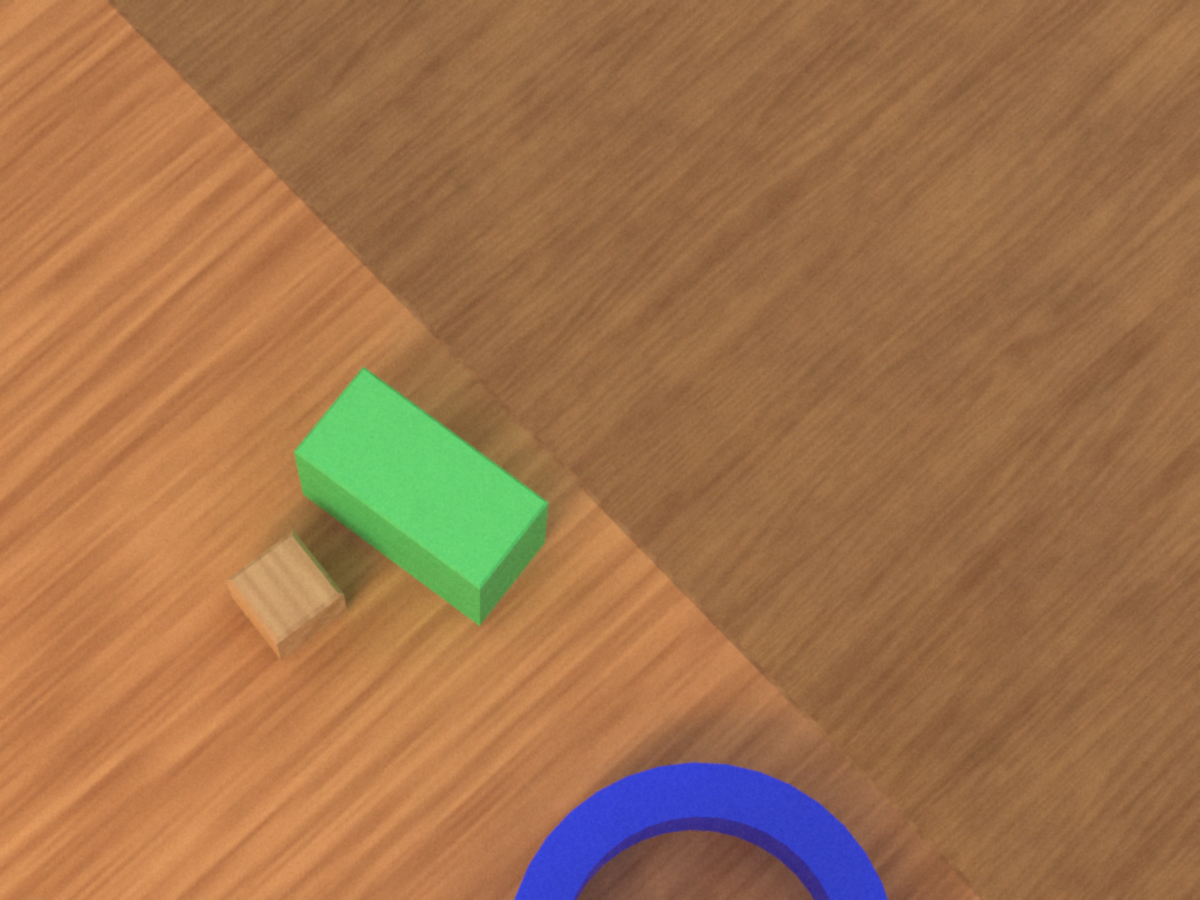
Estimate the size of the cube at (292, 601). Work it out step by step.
Physical size ≈ 2.8 cm
Opposite edges: (258, 556), (316, 633)
Apparent size = √((316 - 258)² + (633 - 556)²) = 96 px
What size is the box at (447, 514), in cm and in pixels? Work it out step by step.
Physical size ≈ 7.2 cm
Opposite edges: (320, 419), (522, 570)
Apparent size = √((522 - 320)² + (570 - 419)²) = 252 px
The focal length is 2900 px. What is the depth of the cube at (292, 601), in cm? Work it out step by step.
Depth = focal length · physical size / apparent size = 2900 · 2.8 / 96 = 84.6 cm
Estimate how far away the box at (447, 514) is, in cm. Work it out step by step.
Depth = focal length · physical size / apparent size = 2900 · 7.2 / 252 = 82.9 cm
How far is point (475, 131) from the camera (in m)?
1.54
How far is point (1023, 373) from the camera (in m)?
1.52
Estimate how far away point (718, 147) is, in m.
1.54
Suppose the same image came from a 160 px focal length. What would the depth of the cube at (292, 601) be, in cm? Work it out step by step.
Depth = focal length · physical size / apparent size = 160 · 2.8 / 96 = 4.7 cm
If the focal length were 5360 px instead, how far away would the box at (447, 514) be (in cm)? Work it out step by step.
Depth = focal length · physical size / apparent size = 5360 · 7.2 / 252 = 153.1 cm
